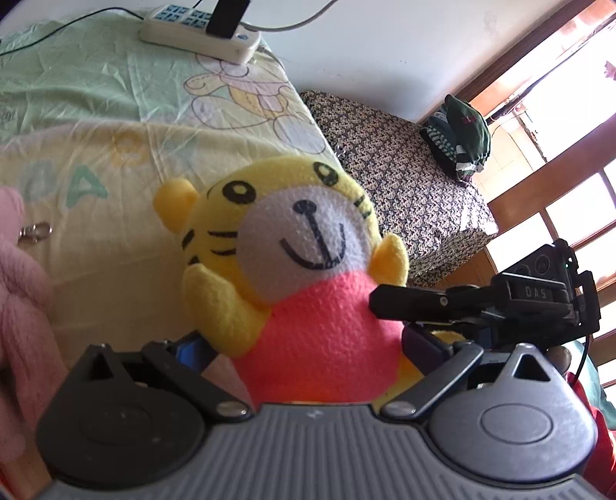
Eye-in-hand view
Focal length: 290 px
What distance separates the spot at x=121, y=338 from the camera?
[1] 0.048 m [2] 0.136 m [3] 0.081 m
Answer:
2
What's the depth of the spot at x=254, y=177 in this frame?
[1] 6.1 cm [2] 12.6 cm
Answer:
2
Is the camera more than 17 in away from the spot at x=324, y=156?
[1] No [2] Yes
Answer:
1
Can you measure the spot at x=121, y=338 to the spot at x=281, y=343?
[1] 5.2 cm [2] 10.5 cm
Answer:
2
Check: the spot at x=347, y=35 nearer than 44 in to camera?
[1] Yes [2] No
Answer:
1
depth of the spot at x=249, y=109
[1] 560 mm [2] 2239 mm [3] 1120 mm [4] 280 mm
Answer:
4
